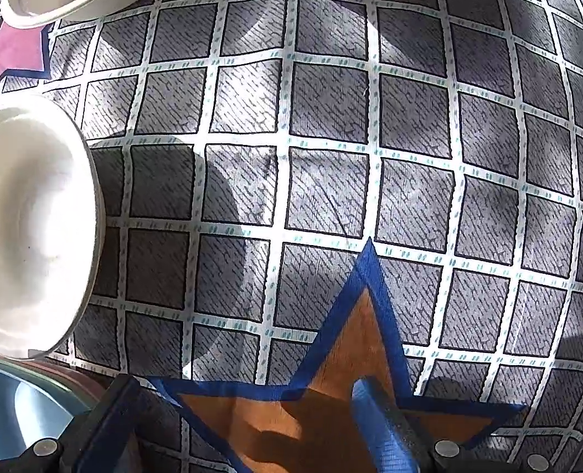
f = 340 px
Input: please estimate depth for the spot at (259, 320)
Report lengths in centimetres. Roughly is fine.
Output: 13 cm
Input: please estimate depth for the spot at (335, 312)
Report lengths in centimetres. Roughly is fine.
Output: 12 cm
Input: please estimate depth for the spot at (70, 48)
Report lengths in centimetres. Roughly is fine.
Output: 13 cm
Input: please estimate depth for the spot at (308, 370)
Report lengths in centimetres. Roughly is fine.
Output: 12 cm
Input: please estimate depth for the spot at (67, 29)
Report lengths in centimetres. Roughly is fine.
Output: 13 cm
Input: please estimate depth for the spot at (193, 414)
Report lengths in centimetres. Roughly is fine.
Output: 13 cm
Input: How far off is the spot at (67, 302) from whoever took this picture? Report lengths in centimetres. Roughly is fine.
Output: 13 cm
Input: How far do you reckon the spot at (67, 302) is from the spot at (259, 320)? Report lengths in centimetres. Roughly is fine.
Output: 9 cm
